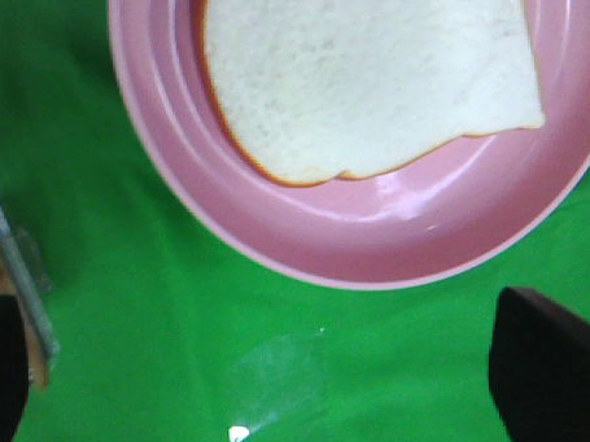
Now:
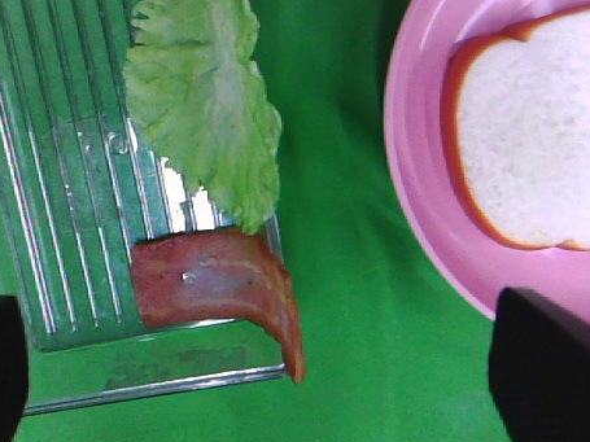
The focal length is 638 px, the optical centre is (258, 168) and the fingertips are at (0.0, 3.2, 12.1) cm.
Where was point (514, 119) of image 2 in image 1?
[269, 48]
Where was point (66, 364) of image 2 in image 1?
out of view
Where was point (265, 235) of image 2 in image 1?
out of view
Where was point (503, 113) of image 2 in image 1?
[256, 42]
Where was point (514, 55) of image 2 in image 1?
out of view
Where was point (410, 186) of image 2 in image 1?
[167, 136]
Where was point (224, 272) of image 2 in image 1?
out of view
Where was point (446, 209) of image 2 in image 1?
[214, 157]
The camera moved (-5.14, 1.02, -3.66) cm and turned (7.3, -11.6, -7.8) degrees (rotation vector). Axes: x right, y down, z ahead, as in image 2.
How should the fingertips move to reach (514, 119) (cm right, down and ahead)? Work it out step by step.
Match in image 1: (269, 48)
Lens distortion: small
Corrected for the turn = (269, 48) rotated by (-7.3, 11.6, 7.8) degrees = (410, 140)
Parallax in x = 410 - 514 = -104 px
Pixels from centre = 410 - 258 = 152 px
Depth = (focal length · move right - pixels from centre · move ahead) / parallax = (638 · (-5.14) - 152 · (-3.66)) / (-104) = (-3279.32 - (-556.32)) / (-104) = -2723 / (-104) = 26.2 cm
Right of the camera = (x - centre x) · depth / focal length = (514 - 258) · 26.2 / 638 = 10.5 cm
Down from the camera = (y - centre y) · depth / focal length = (119 - 168) · 26.2 / 638 = -2.0 cm
Offset = (right, down, depth) - fingertips = (10.5, -2.0, 26.2) - (0.0, 3.2, 12.1) = (10.5, -5.2, 14.1) cm
Is that point where the fingertips would close? no
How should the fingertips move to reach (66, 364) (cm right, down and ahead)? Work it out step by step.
Match in image 1: out of view, so can't triangulate
Depth ≈ 31.1 cm
Right of the camera ≈ -9.2 cm
Down from the camera ≈ 9.5 cm
Offset = (right, down, depth) - fingertips = (-9.2, 9.5, 31.1) - (0.0, 3.2, 12.1) = (-9.2, 6.3, 19.0) cm
Is that point where the fingertips would close? no
